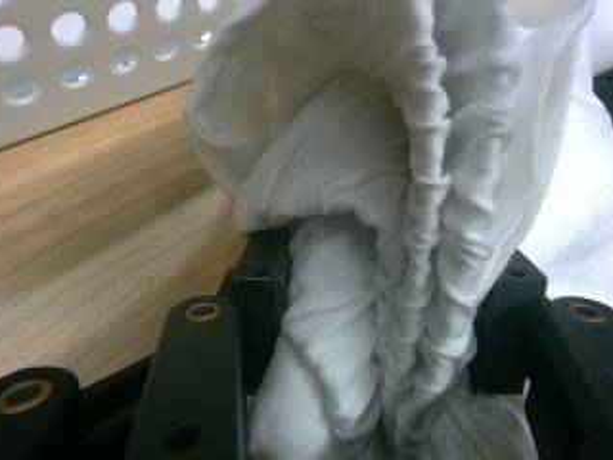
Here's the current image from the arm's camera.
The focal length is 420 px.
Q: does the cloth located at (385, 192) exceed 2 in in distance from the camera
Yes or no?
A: Yes
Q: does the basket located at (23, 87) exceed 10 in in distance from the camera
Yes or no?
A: No
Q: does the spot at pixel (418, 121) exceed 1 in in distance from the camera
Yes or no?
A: Yes
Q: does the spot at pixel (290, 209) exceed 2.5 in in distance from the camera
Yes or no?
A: Yes
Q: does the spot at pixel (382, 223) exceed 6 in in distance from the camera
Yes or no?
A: No
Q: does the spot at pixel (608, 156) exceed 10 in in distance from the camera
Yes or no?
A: No
